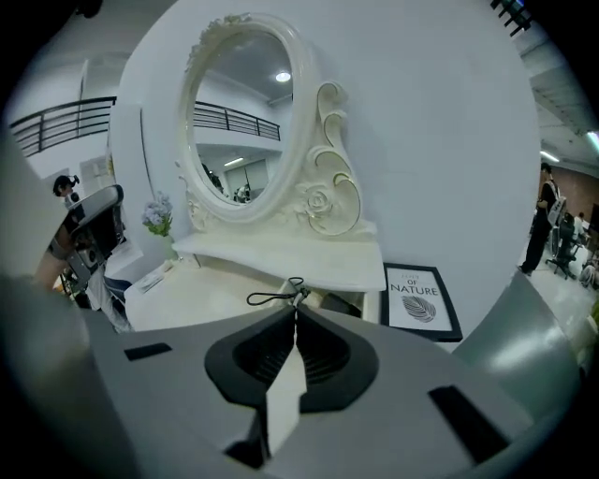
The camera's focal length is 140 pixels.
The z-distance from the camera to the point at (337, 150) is 23.5 centimetres.
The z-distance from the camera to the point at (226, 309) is 29.8 centimetres.
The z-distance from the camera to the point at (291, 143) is 26.3 centimetres.
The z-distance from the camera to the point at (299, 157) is 26.3 centimetres.
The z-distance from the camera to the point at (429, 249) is 26.8 centimetres.
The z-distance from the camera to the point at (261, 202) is 34.9 centimetres.
